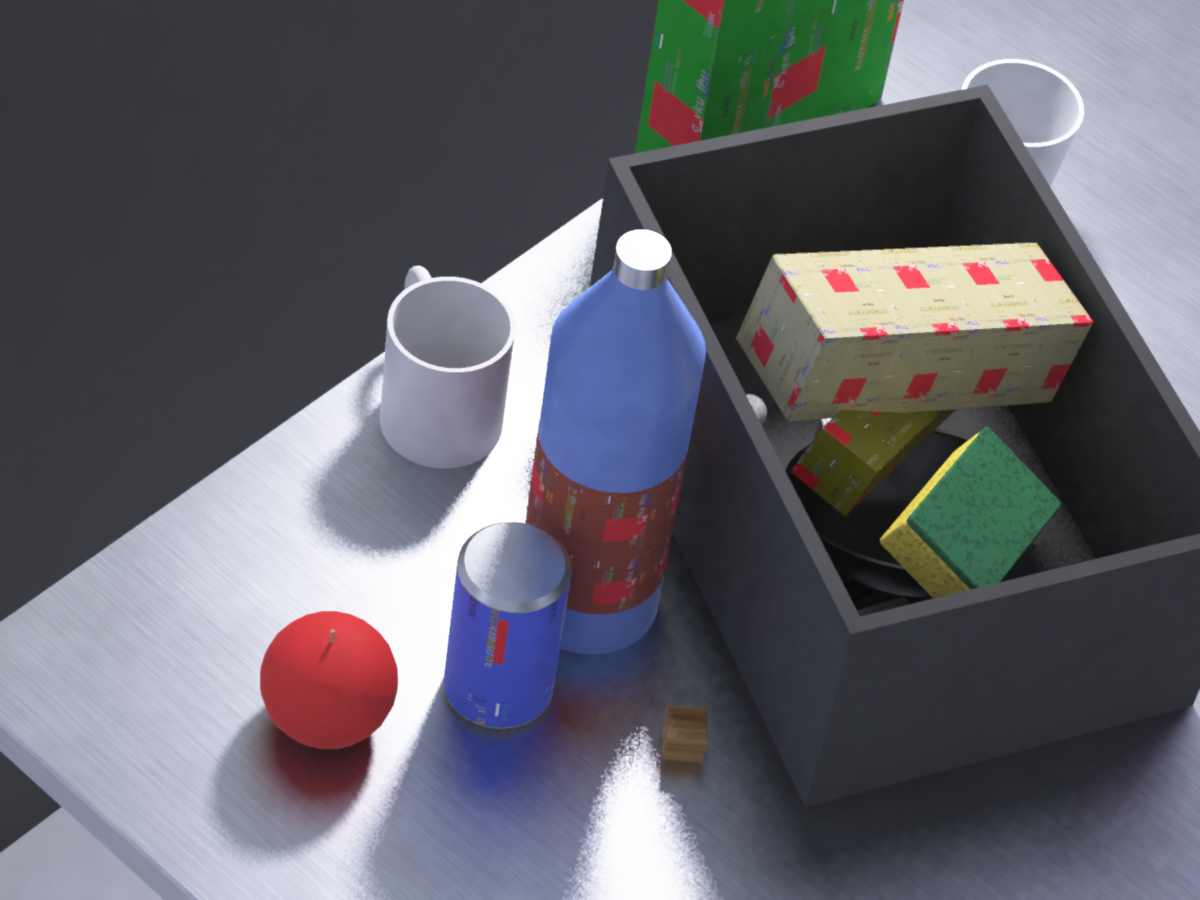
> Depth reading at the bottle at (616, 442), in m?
1.95 m
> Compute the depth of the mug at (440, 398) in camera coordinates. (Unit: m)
2.13 m
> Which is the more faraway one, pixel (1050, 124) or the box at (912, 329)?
pixel (1050, 124)
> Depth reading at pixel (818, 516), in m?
2.12 m
